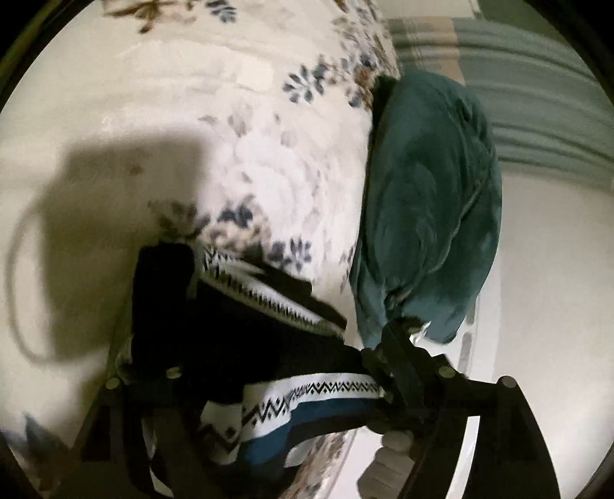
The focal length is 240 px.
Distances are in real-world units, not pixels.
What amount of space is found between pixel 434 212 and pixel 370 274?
168mm

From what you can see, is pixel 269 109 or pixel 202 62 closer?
pixel 202 62

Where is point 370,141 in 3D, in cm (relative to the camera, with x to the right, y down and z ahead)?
(9.7, -18.0, 34.1)

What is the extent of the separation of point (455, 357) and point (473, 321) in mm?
185

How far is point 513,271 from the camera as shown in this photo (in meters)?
0.899

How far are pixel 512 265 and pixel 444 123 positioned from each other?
1026 mm

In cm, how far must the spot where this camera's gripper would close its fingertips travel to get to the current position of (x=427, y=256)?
36.2

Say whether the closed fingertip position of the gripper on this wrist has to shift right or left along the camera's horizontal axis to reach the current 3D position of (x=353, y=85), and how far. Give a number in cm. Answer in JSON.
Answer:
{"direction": "right", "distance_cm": 6.2}

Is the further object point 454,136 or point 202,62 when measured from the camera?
point 454,136

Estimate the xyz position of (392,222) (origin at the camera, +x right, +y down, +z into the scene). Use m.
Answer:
(0.142, -0.054, 0.391)

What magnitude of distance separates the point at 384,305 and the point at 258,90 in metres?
0.438

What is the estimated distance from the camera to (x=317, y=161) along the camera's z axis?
0.756ft

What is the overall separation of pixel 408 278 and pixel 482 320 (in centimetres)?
78.4

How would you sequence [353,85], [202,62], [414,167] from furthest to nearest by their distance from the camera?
1. [414,167]
2. [353,85]
3. [202,62]

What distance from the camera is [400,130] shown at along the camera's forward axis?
352mm

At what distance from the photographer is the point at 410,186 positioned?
373 mm

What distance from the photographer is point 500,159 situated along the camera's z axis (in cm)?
103.3

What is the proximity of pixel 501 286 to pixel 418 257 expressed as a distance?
2.974ft

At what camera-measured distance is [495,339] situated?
79.3 cm

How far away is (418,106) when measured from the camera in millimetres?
348

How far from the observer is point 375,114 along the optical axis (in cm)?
35.0

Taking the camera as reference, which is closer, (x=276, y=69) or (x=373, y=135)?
(x=276, y=69)

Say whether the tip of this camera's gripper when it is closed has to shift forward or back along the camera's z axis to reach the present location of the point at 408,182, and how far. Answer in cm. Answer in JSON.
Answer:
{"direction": "forward", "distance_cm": 24.2}

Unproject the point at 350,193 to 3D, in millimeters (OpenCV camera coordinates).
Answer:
(52, -78, 296)

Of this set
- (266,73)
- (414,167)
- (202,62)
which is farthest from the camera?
(414,167)

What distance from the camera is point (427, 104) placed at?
1.146ft

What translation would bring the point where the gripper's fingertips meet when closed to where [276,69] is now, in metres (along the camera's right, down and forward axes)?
(-0.028, -0.190, 0.024)
